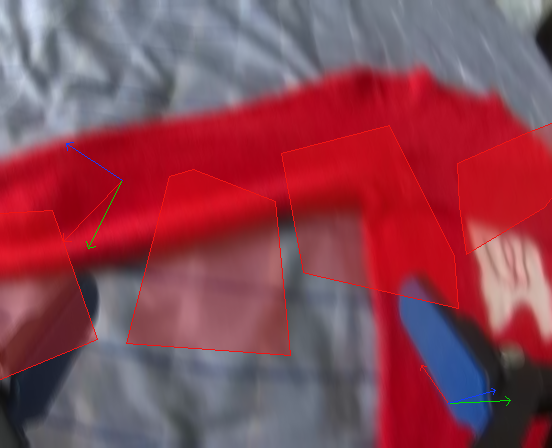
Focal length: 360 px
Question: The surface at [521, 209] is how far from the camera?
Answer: 32.5 cm

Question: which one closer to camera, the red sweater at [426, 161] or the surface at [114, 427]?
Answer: the surface at [114, 427]

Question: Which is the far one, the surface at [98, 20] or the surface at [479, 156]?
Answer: the surface at [479, 156]

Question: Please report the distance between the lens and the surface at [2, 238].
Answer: 17.3 cm

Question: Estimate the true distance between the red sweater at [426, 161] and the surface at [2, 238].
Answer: 34.5 cm

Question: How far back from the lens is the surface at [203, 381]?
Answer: 18.2 cm

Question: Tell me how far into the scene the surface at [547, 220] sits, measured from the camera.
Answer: 33.4 cm

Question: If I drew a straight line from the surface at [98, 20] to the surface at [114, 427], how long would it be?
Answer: 34.3 cm

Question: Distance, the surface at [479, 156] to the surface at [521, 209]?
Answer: 7.7 cm

